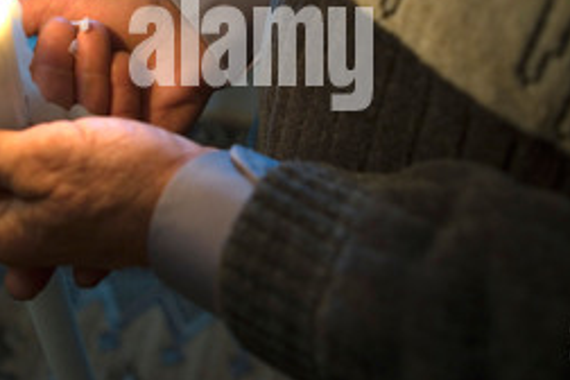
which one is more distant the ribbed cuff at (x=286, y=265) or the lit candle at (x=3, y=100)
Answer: the lit candle
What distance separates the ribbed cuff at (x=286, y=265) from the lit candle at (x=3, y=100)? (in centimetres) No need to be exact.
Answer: roughly 19 centimetres
